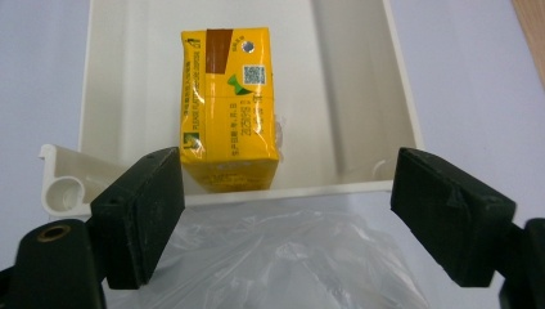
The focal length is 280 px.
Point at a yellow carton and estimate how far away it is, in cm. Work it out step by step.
Pixel: (229, 153)
Edges: (181, 112), (273, 108)
Apparent span = sqrt((273 - 181)^2 + (112 - 108)^2) = 92 px
Real span: about 3.8 cm
Distance from the camera = focal length * real span / apparent span = 280 * 3.8 / 92 = 11.6 cm
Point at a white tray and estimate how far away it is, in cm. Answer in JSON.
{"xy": [345, 107], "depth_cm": 23.0}
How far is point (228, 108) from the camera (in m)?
0.114
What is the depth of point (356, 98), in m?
0.210
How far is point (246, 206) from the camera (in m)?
0.152
